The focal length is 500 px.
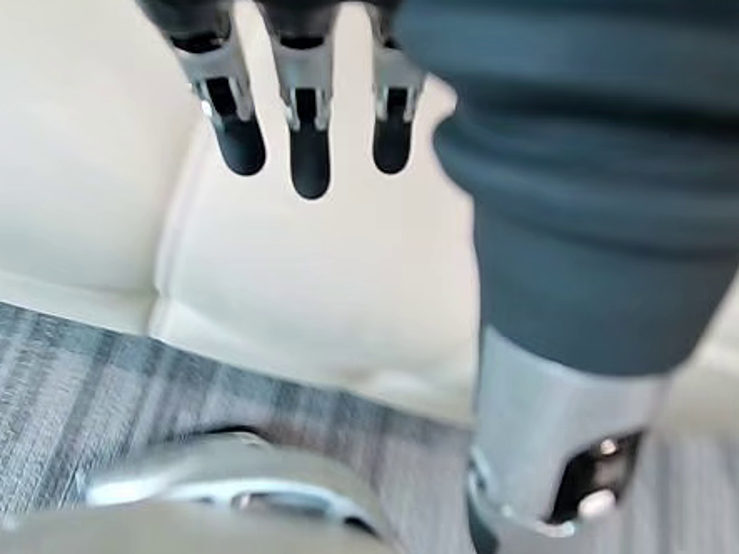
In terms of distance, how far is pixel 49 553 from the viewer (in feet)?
0.634

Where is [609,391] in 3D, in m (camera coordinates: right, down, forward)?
(0.031, 0.015, 0.066)

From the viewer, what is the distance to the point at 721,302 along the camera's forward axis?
6.2 centimetres

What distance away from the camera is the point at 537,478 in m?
0.077

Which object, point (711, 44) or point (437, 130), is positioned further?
point (437, 130)

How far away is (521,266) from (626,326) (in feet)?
0.046

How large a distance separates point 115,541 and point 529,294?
0.220 m

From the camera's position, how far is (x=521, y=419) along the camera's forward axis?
73 mm

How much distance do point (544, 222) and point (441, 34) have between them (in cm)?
2.4

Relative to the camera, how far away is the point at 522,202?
0.059 meters

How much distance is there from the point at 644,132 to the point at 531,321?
26 millimetres

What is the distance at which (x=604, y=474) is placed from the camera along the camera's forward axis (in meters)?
0.075

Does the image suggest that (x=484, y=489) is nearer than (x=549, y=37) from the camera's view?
No

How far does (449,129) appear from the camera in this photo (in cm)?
6.4

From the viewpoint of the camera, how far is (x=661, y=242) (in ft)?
0.178

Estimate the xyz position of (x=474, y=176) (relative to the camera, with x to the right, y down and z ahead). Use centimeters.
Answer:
(1.3, -1.3, 6.2)

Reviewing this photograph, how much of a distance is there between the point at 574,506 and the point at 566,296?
0.038 m

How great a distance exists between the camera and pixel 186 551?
0.216 meters

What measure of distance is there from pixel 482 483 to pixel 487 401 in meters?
0.016

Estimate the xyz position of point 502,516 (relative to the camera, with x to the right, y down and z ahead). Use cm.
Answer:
(2.2, 3.9, 8.3)
